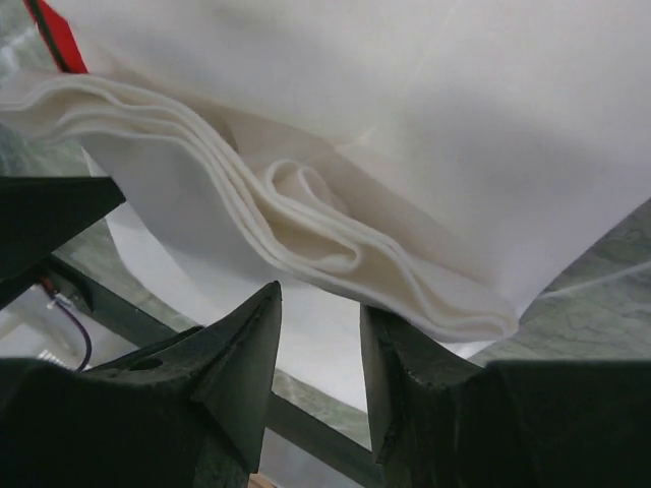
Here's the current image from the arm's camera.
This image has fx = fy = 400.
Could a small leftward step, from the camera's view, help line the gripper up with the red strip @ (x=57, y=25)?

yes

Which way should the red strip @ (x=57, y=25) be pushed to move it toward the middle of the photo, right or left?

right

